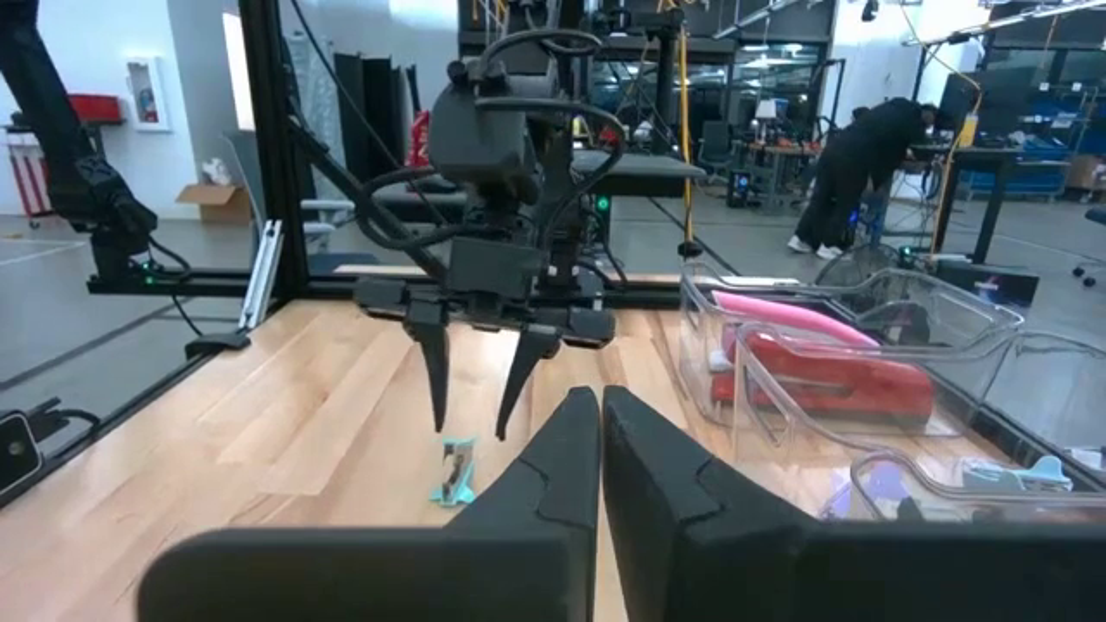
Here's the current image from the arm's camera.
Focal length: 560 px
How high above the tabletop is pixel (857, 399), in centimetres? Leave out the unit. 3.1
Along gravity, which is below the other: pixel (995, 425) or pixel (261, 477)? pixel (261, 477)
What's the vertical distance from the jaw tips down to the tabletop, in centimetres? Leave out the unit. 18.9
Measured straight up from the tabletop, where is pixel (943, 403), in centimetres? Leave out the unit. 1.9
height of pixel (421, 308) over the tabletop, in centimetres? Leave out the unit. 12.0
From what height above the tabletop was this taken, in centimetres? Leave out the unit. 24.0
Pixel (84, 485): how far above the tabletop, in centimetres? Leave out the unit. 0.0
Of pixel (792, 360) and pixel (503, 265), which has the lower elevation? pixel (792, 360)
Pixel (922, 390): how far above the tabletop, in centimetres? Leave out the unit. 4.0
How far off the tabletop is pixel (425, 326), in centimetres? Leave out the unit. 11.0
